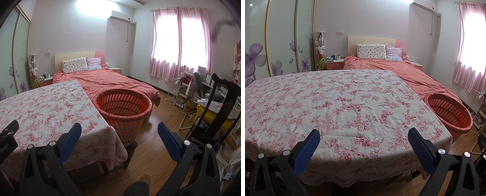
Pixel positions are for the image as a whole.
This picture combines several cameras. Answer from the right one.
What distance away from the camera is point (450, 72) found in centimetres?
214.7

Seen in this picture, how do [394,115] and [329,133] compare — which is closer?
[329,133]

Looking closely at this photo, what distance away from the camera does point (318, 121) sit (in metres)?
0.264

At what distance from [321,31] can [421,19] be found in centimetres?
277.5

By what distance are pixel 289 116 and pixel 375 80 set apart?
16.06 inches

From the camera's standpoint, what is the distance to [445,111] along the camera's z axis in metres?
0.484

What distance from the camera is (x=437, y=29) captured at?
226.5cm

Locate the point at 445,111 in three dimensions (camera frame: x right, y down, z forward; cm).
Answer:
(46.0, 7.4, 48.6)

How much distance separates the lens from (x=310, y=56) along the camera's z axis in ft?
7.202

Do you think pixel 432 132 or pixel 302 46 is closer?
pixel 432 132

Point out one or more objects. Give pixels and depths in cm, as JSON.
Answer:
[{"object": "basket", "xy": [449, 113], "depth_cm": 46.4}, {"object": "tabletop", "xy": [337, 104], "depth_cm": 33.7}]

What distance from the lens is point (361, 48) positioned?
2.244 meters

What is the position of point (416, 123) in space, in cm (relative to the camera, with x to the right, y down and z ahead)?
(14.6, 7.3, 27.6)

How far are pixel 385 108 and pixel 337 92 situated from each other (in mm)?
194

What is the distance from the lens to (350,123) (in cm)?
26.6

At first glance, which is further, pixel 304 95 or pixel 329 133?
pixel 304 95

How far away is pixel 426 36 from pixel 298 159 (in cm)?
357.5

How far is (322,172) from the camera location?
189 millimetres
